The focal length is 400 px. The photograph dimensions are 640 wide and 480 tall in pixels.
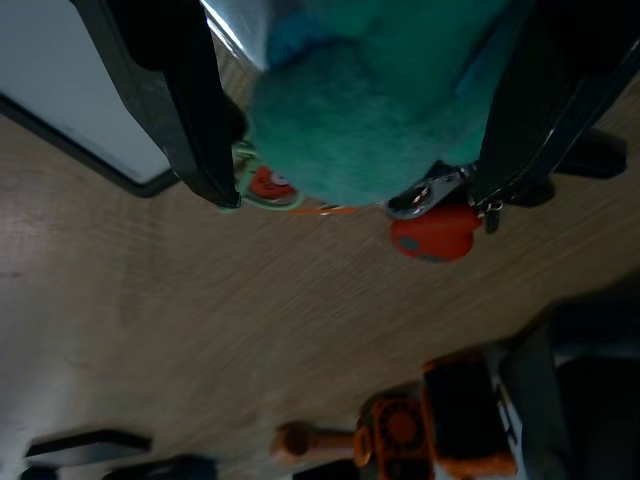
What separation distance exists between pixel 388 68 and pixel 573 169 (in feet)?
0.413

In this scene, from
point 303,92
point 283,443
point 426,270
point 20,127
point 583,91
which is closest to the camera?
point 583,91

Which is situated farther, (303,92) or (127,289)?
(127,289)

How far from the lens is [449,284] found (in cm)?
27.4

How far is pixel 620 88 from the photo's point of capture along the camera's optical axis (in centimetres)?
6.4

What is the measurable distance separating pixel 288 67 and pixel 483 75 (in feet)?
0.168

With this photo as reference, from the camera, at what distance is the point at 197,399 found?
0.441 meters

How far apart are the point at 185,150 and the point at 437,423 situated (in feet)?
1.104

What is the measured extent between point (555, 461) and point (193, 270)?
0.263 m

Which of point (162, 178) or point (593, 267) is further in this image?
point (593, 267)

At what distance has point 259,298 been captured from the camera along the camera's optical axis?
0.927ft

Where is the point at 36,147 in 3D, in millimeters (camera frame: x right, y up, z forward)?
(-122, 42, 168)

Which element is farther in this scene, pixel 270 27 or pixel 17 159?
pixel 17 159

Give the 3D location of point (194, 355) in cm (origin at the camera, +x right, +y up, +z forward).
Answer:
(-11.3, -9.8, 35.3)

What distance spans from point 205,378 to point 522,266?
307 mm

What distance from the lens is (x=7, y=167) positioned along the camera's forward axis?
7.01 inches

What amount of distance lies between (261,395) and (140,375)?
0.130 meters

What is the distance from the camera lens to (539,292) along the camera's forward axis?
0.943 ft

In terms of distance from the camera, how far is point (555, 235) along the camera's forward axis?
0.236 meters

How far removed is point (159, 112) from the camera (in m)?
0.069

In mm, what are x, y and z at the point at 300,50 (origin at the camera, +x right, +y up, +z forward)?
(-5, 50, 101)

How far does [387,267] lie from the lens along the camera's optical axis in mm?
256

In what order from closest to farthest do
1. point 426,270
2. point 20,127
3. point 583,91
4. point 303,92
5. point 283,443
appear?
1. point 583,91
2. point 303,92
3. point 20,127
4. point 426,270
5. point 283,443
